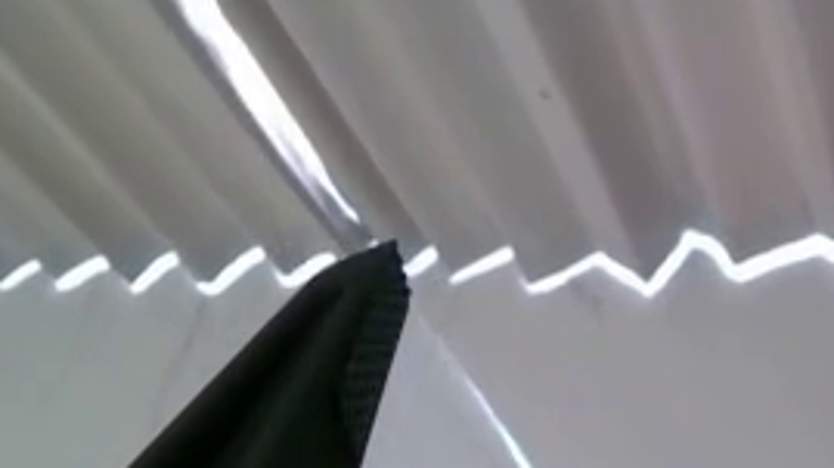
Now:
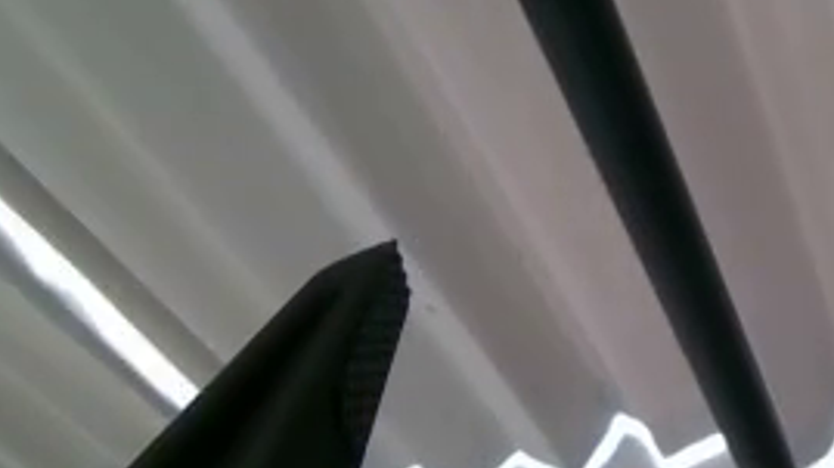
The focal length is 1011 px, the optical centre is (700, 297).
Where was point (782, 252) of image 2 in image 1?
out of view
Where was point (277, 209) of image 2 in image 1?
out of view
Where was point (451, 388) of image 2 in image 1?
[549, 179]
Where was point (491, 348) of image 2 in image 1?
[590, 136]
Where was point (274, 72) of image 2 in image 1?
out of view
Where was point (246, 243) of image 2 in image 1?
[386, 6]
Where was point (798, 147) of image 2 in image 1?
out of view
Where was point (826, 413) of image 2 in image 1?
out of view
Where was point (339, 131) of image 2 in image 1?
out of view
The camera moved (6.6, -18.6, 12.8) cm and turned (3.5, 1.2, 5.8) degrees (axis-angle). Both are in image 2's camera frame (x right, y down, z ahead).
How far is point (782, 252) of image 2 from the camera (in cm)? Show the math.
Same point in image 1: out of view, so can't triangulate
Estimated depth: about 114.5 cm
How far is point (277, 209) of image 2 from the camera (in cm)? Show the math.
Same point in image 1: out of view, so can't triangulate
Estimated depth: about 111.5 cm
